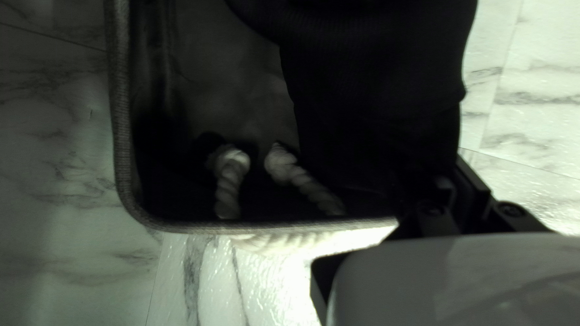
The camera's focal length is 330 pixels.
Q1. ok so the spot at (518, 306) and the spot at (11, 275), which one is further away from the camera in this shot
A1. The spot at (11, 275)

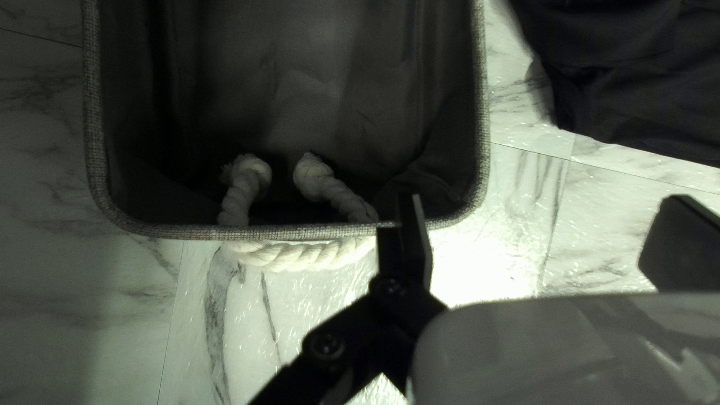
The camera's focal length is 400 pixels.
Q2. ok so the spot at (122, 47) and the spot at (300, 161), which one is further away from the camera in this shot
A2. The spot at (300, 161)

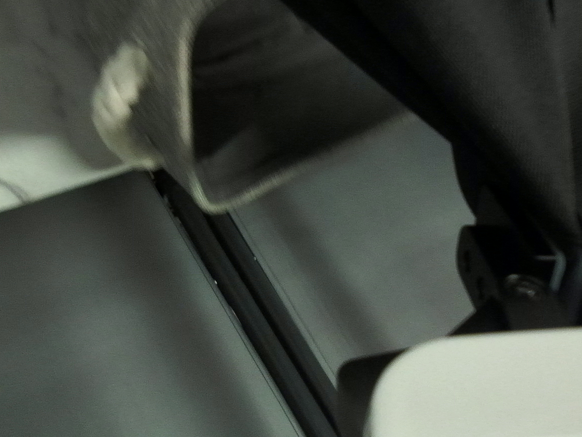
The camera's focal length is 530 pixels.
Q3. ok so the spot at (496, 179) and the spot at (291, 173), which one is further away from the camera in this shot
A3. The spot at (291, 173)

